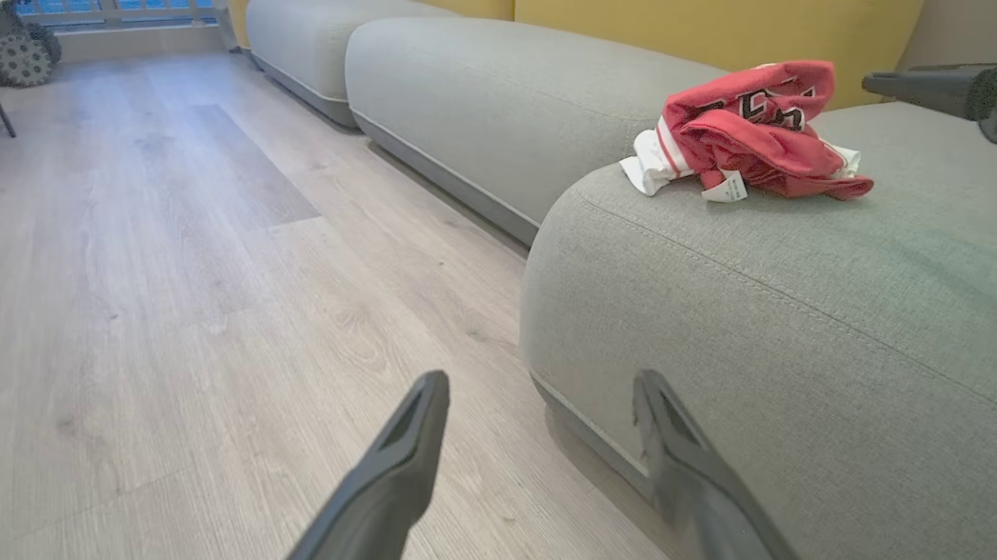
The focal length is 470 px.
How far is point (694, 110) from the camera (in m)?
0.40
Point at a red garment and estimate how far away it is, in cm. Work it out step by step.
Position in the image: (735, 122)
Edge pixels: (765, 65), (765, 188)
Apparent span = 188 − 65 = 123 px
Actual span ≈ 9.6 cm
Distance = focal length × actual span ÷ apparent span = 470 × 9.6 ÷ 123 = 36.7 cm
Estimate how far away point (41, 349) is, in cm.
67.8
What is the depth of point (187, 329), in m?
0.74
